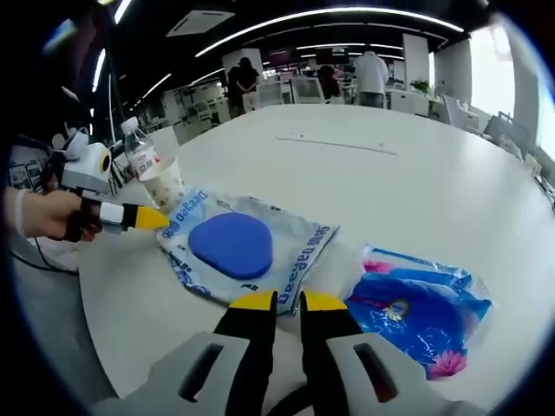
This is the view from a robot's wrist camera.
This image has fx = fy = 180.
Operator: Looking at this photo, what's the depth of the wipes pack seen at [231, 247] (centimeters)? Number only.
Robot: 17.9
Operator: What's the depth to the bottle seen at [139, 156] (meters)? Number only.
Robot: 0.217
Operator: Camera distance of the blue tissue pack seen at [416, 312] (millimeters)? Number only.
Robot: 96
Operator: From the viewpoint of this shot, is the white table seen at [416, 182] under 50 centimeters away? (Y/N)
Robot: Y
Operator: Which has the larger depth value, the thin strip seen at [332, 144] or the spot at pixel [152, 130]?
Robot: spot at pixel [152, 130]
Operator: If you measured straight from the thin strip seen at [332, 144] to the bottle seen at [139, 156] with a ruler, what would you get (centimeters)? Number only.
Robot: 38.2
